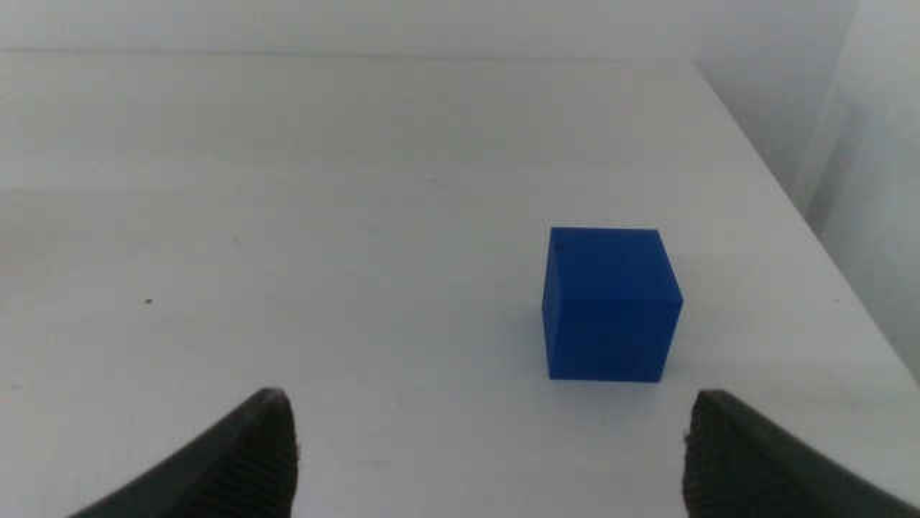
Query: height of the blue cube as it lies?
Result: approximately 2.2in
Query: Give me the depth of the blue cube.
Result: approximately 10.7in
